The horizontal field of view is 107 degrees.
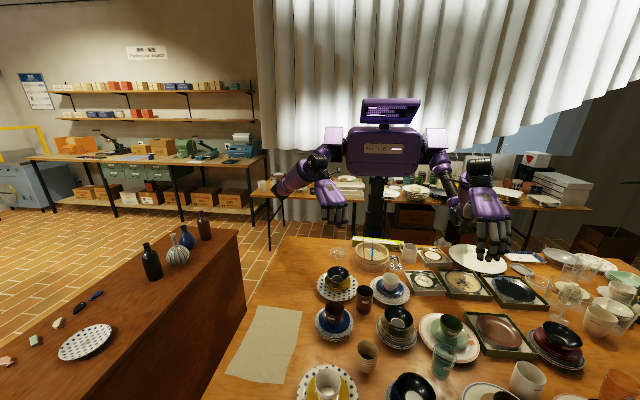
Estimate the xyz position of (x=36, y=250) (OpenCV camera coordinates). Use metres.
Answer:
(-3.204, 0.571, 2.695)

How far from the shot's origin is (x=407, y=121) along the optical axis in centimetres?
156.6

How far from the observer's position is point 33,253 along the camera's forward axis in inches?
103.90

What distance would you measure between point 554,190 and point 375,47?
2.135 m

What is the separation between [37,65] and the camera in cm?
351.6

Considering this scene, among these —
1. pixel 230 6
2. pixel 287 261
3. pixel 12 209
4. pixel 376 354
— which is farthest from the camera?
pixel 12 209

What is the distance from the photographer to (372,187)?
183.0 centimetres

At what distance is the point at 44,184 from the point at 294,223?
368.3 cm

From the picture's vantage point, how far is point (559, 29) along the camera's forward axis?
2095 millimetres

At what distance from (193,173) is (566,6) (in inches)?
183.79

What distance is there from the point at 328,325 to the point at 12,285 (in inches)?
122.35

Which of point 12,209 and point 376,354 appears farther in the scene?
point 12,209

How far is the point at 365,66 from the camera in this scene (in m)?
2.352

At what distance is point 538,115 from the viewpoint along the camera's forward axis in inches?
91.82

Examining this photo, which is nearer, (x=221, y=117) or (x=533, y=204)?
(x=533, y=204)

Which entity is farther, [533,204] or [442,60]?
[442,60]

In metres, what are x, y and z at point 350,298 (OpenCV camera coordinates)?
(0.137, 0.443, 1.073)

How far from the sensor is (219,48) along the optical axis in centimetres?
311.8

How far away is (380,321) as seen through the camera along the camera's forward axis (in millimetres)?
952

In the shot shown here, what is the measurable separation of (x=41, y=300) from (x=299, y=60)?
3148mm

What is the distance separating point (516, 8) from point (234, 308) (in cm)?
327.2

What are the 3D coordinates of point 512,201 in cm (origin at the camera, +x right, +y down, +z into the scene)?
(167.6, 1.3, 207.7)

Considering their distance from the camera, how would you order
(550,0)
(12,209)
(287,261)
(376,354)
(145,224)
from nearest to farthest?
(376,354)
(287,261)
(550,0)
(145,224)
(12,209)
